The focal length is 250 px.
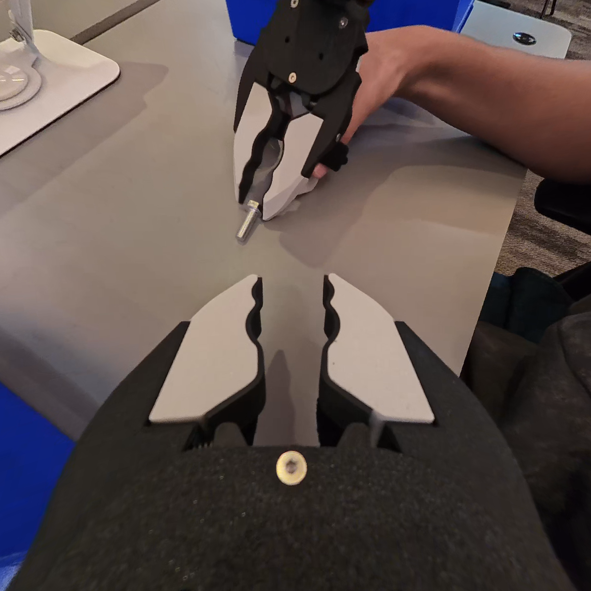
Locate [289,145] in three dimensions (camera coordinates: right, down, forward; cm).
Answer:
(-0.5, -12.0, 19.8)

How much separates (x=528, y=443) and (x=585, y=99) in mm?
306

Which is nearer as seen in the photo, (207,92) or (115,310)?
(115,310)

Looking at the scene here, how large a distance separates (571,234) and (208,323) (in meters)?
1.713

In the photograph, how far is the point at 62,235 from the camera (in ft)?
0.748

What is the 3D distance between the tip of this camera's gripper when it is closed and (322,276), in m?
0.084

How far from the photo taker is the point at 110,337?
196 mm

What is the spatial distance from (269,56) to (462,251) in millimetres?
231

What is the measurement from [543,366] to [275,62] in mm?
305

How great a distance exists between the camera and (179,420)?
0.201ft

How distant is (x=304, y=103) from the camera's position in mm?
188

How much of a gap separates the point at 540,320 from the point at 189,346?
41.4cm

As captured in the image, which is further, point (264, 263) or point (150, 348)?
point (264, 263)

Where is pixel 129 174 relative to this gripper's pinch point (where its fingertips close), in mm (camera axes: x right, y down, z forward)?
(-171, -115, 114)

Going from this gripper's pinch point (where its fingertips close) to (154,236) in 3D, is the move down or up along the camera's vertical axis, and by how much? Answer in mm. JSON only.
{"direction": "up", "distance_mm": 45}

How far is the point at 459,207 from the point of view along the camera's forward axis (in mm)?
257

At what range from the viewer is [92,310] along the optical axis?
0.668 ft

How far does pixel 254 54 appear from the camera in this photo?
19.2 centimetres

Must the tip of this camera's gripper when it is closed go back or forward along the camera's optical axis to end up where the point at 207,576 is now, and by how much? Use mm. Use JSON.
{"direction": "back", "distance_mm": 106}

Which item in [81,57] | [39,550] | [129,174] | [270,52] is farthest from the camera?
[81,57]

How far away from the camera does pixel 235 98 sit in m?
0.308

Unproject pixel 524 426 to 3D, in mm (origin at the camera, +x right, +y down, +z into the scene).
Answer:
(176, 101, 191)

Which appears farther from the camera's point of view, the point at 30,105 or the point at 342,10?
the point at 30,105

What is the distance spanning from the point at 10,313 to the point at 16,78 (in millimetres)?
293

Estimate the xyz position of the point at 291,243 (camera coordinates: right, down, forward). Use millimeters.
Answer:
(-3, -49, 235)

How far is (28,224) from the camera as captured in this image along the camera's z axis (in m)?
0.230

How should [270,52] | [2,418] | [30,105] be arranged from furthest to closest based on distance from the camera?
[30,105]
[270,52]
[2,418]
